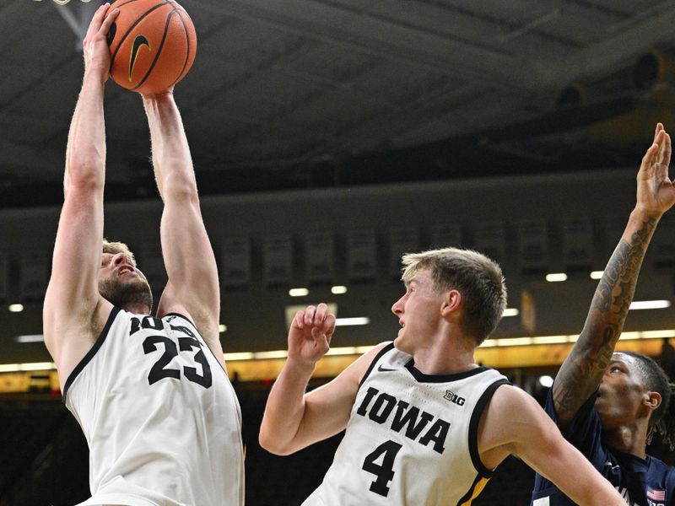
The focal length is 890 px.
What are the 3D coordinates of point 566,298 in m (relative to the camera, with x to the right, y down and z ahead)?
(3.58, 0.71, 13.97)

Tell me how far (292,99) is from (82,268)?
10.1 m

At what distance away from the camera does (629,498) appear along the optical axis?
10.7 ft

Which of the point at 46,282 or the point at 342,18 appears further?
the point at 46,282

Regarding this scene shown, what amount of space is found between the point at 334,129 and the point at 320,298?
2.70 m

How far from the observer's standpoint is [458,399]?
110 inches

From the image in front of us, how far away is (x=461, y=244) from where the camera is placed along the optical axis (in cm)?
1367

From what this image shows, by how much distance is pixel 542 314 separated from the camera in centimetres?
1405

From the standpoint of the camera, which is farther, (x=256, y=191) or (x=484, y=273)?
(x=256, y=191)

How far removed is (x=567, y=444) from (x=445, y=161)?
11.3 meters

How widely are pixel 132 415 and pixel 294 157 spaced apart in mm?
11928

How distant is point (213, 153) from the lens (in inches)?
569

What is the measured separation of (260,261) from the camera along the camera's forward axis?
1479cm

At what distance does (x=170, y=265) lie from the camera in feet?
11.1

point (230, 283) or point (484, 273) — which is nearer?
point (484, 273)

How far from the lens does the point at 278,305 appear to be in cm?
1488

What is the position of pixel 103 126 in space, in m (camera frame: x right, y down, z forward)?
(-0.84, -0.46, 3.22)

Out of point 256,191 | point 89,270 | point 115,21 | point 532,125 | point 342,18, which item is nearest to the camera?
point 89,270

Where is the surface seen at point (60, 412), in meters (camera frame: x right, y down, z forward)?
(-4.69, 2.70, 15.10)

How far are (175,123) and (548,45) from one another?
337 inches

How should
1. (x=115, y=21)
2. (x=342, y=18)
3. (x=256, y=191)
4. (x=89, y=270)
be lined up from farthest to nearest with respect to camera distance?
1. (x=256, y=191)
2. (x=342, y=18)
3. (x=115, y=21)
4. (x=89, y=270)

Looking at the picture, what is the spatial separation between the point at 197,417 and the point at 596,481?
123 centimetres

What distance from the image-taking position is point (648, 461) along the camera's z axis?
3.40m
